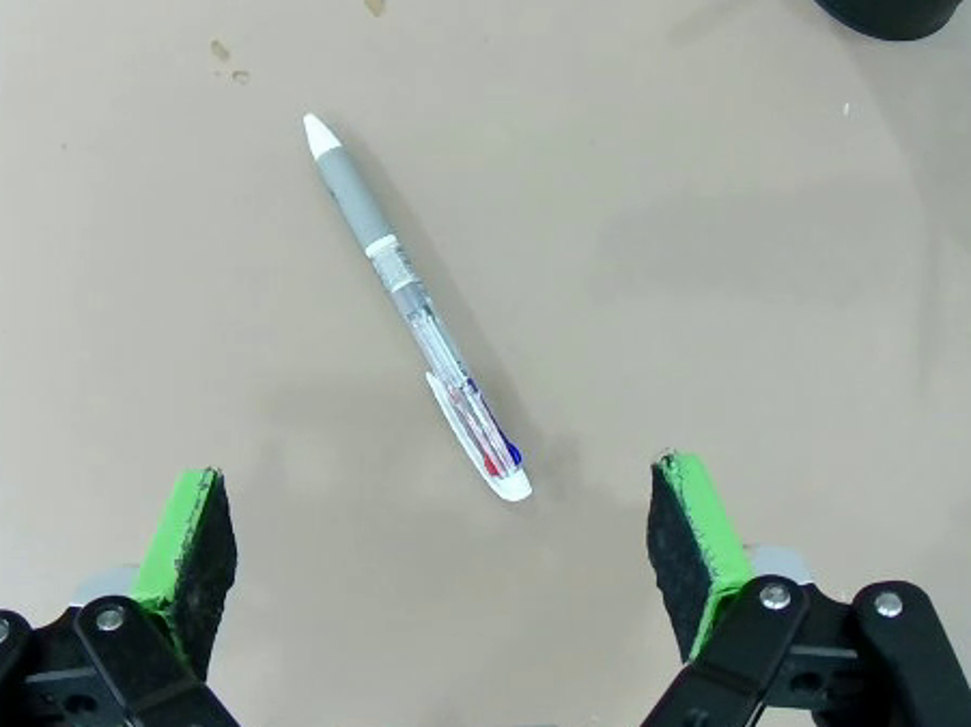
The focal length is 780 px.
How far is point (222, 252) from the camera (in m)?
0.261
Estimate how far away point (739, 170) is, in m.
0.240
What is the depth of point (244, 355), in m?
0.256
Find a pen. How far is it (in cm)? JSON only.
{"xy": [455, 392], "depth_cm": 23.9}
